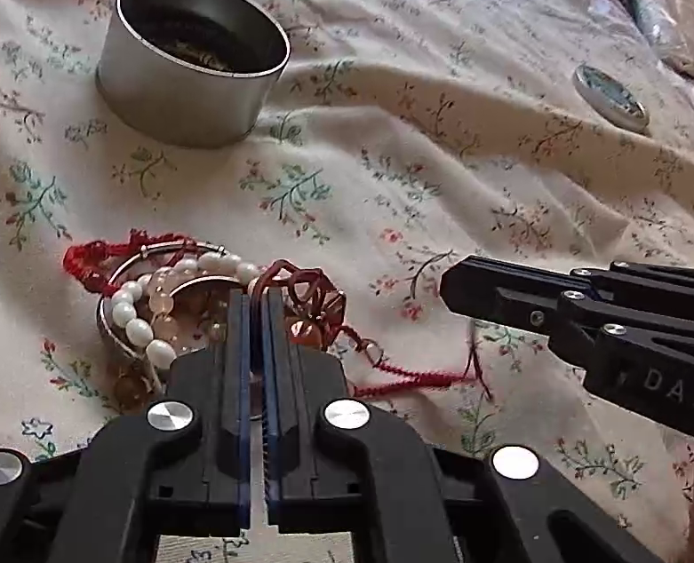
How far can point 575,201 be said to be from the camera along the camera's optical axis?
0.38 meters

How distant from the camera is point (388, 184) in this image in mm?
315

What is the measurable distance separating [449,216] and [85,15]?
0.25 metres

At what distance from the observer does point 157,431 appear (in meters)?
0.08

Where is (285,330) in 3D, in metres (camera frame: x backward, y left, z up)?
(-0.110, 0.012, -0.010)

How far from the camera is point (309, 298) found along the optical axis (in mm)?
203

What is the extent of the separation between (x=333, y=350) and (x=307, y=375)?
0.397 feet

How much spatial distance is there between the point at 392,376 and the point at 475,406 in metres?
0.04

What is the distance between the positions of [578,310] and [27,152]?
8.52 inches

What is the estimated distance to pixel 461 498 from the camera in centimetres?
7.6

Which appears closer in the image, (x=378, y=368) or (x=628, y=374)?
(x=628, y=374)

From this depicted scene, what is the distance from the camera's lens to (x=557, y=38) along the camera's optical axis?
59.8cm

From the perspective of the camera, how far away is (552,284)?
0.603ft

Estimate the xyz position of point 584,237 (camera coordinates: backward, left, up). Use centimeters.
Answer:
(-36.3, -16.9, 2.4)

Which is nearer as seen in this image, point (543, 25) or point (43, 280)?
point (43, 280)

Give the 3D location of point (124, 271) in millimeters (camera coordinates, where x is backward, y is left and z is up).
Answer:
(-197, 84, 2)

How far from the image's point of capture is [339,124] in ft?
1.04

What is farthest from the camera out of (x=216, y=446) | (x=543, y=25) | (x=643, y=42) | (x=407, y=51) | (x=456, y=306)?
(x=643, y=42)

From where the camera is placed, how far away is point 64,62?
0.25m

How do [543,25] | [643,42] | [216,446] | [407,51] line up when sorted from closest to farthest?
[216,446] → [407,51] → [543,25] → [643,42]

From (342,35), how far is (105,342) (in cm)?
27.4

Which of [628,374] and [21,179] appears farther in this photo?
[21,179]

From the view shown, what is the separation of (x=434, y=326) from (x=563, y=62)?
450 millimetres
